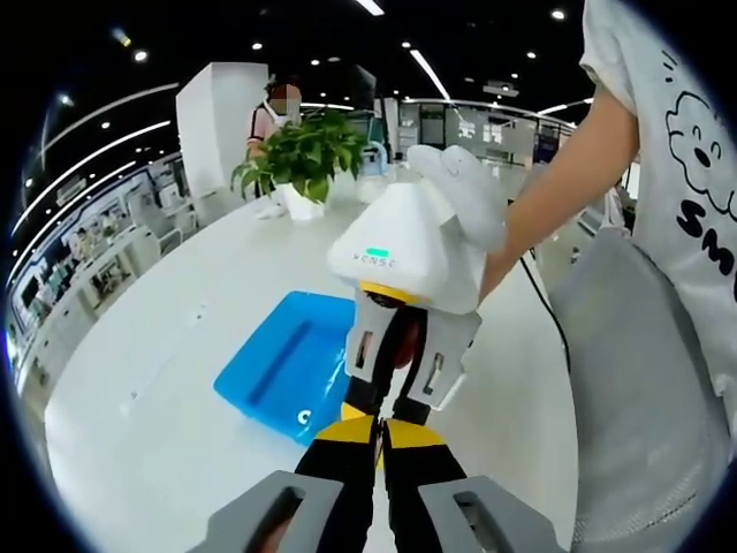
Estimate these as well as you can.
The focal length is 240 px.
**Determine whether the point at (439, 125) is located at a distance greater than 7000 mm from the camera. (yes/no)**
No

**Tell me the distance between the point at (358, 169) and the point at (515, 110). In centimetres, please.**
Roughly 596.3 cm

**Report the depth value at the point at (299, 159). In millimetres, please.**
Roughly 523 mm

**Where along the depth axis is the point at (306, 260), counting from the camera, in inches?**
Roughly 19.3 in

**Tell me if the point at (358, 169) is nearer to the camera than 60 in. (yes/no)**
Yes

